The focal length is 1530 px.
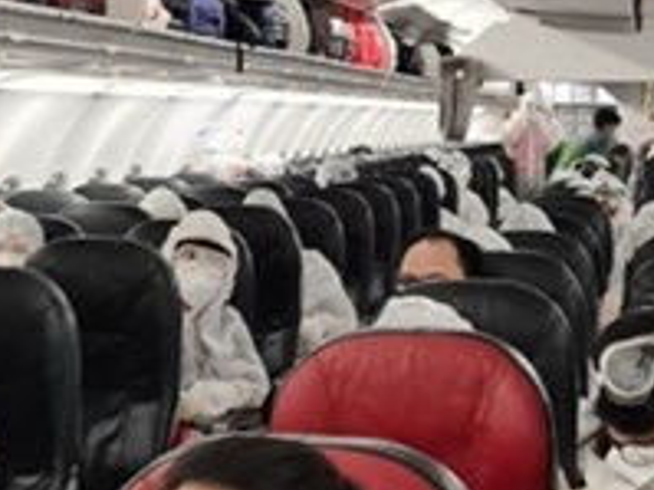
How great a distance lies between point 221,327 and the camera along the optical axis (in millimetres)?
6263

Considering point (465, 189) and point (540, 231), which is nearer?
point (540, 231)

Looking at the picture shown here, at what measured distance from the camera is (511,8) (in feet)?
17.9

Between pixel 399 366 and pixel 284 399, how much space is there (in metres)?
0.30

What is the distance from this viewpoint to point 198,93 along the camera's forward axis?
15.0 meters

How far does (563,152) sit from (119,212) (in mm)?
9975

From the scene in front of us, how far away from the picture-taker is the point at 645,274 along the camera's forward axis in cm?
644

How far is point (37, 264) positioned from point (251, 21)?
4.32 meters

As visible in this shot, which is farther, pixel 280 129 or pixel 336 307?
pixel 280 129

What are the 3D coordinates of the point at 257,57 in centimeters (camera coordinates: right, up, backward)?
(-39, 105, -860)

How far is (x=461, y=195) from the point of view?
1240 centimetres

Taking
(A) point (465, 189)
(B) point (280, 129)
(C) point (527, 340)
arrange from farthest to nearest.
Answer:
(B) point (280, 129)
(A) point (465, 189)
(C) point (527, 340)

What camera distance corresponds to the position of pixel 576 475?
442 cm

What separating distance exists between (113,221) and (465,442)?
4.88 m

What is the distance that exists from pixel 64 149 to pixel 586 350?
26.6ft

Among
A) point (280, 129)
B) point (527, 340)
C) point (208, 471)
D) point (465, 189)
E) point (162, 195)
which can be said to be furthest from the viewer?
point (280, 129)

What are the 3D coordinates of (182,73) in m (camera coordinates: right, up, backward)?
(-0.84, 0.99, -8.91)

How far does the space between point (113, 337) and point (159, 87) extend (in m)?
8.19

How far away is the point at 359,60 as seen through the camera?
12.0m

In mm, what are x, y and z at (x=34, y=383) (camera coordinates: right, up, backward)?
(-774, -365, -4052)

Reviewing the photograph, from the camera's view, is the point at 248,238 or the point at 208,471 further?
the point at 248,238

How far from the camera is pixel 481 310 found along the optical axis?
503cm

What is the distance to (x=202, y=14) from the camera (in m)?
8.07
